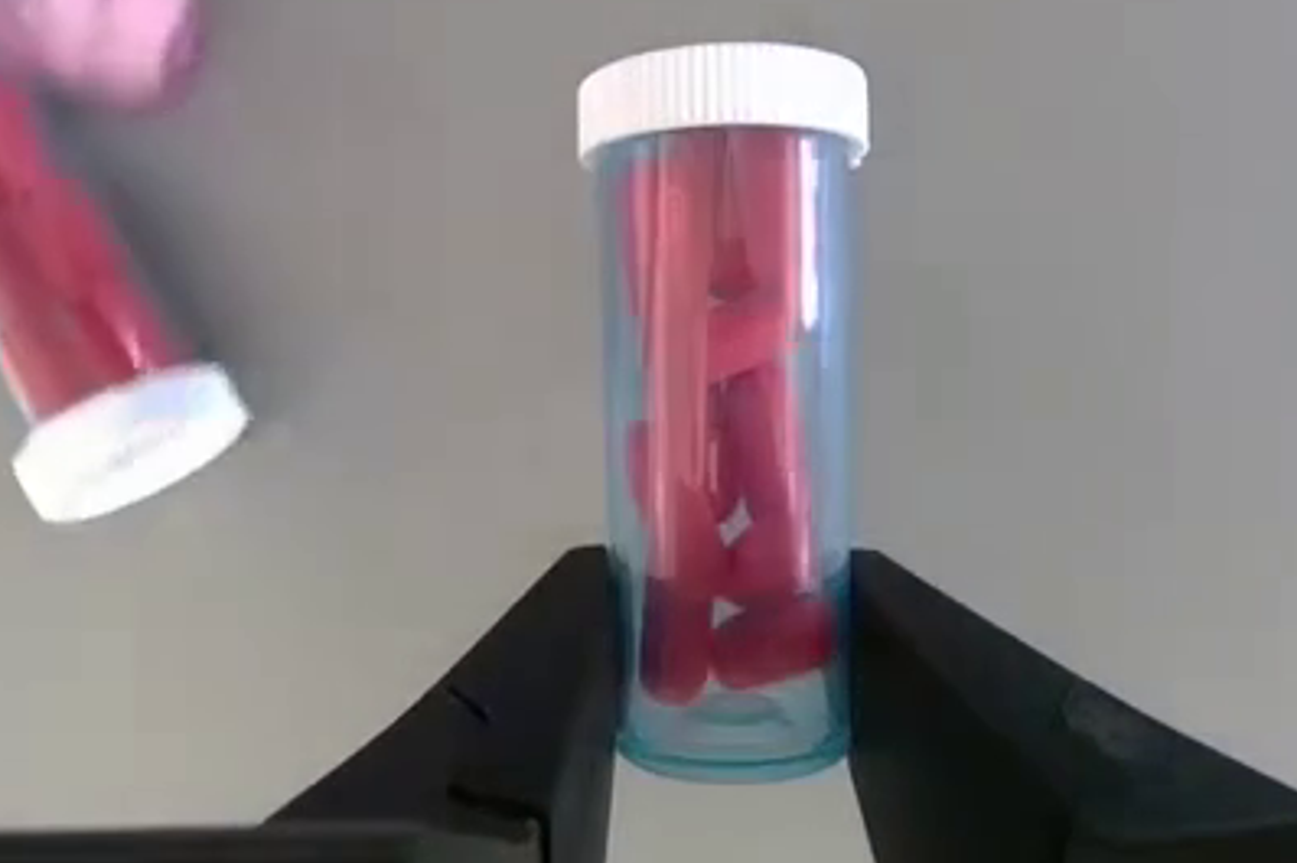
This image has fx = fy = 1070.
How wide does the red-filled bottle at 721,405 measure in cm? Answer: I'd estimate 2.2 centimetres.
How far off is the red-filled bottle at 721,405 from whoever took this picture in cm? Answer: 9.1 centimetres from the camera.
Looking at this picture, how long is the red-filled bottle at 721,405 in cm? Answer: It's 6.3 centimetres long.
